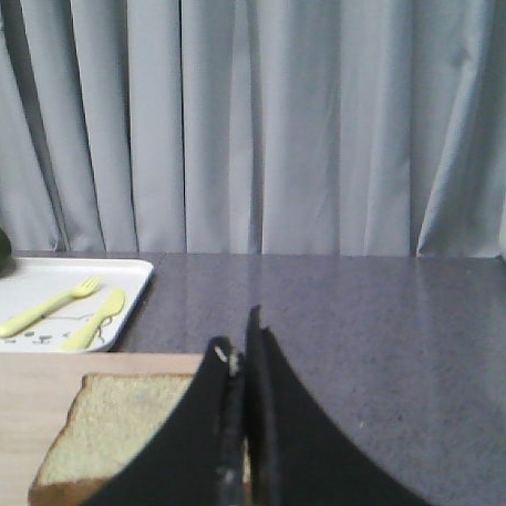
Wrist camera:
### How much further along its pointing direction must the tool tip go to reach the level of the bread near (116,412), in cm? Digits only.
20.4

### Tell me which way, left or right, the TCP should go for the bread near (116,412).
left

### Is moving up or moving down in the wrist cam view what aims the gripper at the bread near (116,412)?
down

